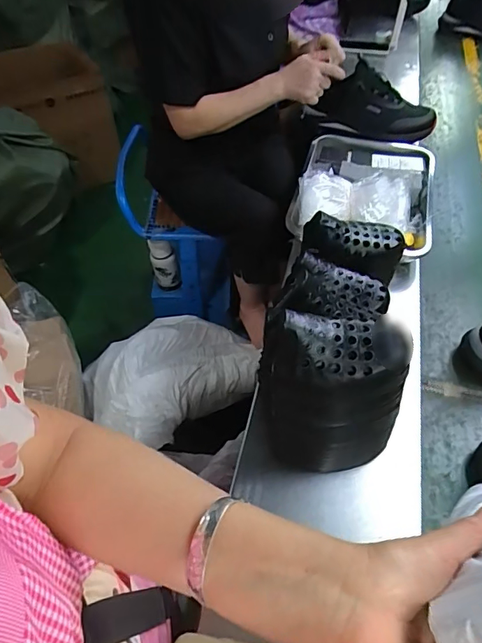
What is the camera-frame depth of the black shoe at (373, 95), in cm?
96.7
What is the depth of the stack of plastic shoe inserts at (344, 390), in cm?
52.6
